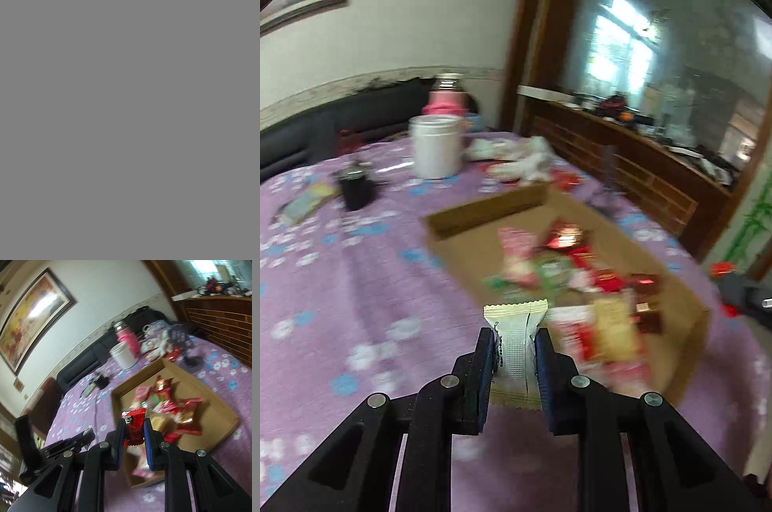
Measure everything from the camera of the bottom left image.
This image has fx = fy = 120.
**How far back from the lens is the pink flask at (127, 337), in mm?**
546 mm

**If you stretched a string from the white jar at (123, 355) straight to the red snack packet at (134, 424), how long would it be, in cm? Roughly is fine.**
42 cm

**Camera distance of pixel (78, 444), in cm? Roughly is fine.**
18 cm

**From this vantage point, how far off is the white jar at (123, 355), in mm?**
494 mm

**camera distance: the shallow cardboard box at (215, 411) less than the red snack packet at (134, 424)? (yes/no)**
No

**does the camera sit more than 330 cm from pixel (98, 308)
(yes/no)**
No

